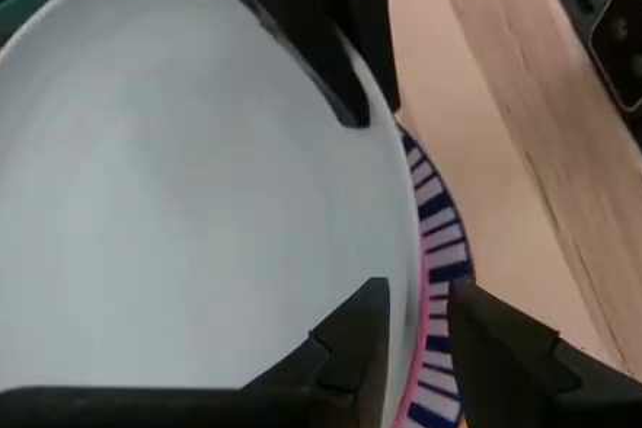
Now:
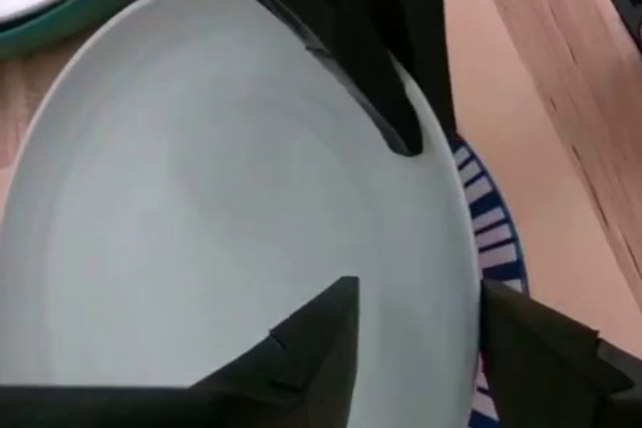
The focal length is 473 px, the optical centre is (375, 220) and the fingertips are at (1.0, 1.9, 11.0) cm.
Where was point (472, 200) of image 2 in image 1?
[422, 200]
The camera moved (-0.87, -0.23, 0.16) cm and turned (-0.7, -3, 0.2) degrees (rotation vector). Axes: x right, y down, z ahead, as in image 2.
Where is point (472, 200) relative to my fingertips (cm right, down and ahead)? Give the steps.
Match in image 1: (422, 200)
Lens distortion: small
Without the rotation = (422, 200) rotated by (0.7, 3, -0.2) degrees = (447, 194)
Shift in x = 447 - 472 = -25 px
Pixels from centre = 447 - 375 = 72 px
Depth = (focal length * move right - pixels from centre * move ahead) / shift = (473 * (-0.87) - 72 * 0.16) / (-25) = (-411.51 - 11.52) / (-25) = -423.03 / (-25) = 16.9 cm
Right of the camera = (x - centre x) * depth / focal length = (472 - 375) * 16.9 / 473 = 3.5 cm
Down from the camera = (y - centre y) * depth / focal length = (200 - 220) * 16.9 / 473 = -0.7 cm
Offset = (right, down, depth) - fingertips = (3.5, -0.7, 16.9) - (1.0, 1.9, 11.0) = (2.5, -2.6, 5.9) cm
Between the fingers? no
